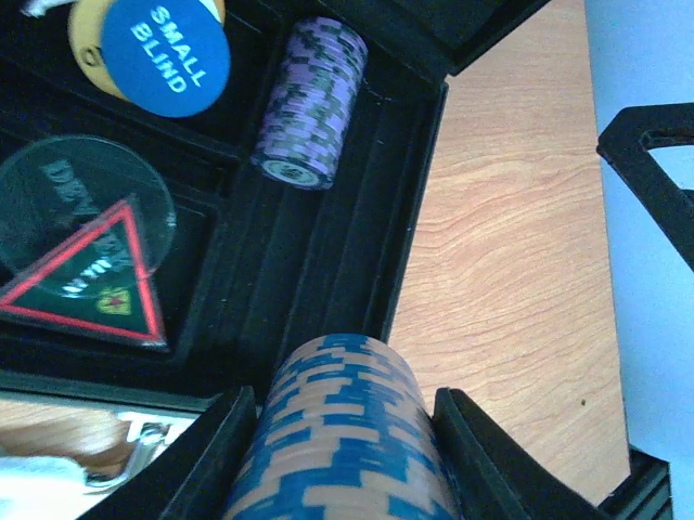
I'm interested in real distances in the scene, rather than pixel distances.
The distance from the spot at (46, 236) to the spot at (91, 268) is 2cm.
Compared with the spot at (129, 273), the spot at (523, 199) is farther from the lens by 17cm.
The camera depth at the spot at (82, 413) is 18cm.
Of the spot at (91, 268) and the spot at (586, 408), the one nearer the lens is the spot at (91, 268).
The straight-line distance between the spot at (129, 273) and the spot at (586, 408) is 40cm.
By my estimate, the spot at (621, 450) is 43cm from the camera.
